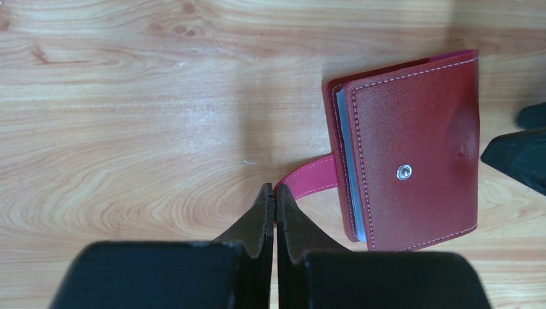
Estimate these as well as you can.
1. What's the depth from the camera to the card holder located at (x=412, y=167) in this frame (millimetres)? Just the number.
150
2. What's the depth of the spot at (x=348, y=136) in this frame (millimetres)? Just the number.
145
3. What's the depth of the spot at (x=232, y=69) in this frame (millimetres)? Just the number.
146
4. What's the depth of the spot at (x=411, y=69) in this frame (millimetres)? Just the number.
135
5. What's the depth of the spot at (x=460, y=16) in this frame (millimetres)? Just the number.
144
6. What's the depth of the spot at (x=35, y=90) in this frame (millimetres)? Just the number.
142
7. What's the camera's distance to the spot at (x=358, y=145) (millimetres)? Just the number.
143
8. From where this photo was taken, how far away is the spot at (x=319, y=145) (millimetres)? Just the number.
162
